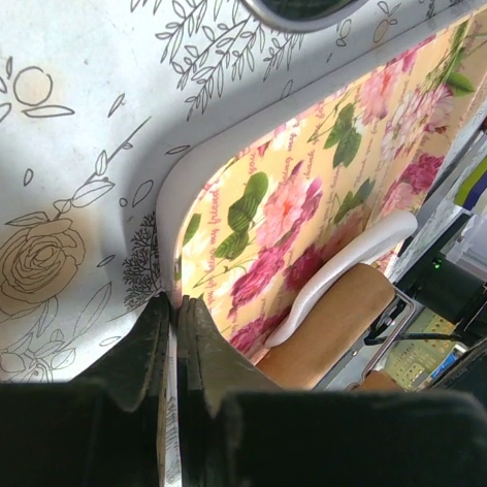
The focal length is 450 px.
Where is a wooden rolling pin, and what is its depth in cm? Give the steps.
Location: (296, 363)
Edge pixels: (311, 312), (348, 348)
Size in the image = √((348 − 311)² + (348 − 312)²) = 52 px
Actual size ≈ 2.8 cm
Depth = focal length × actual size / size in the image = 450 × 2.8 / 52 = 24.2 cm
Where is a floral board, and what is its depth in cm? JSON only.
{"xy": [284, 205], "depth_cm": 17.6}
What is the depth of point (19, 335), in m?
0.118
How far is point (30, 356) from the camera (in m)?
0.126
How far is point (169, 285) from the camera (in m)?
0.129
